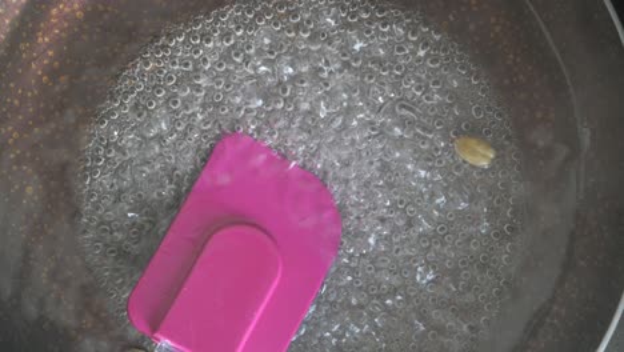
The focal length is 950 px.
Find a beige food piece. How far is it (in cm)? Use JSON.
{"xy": [475, 151], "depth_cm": 34.6}
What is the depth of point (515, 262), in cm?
34.8
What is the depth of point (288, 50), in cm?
34.8
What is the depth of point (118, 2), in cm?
35.2
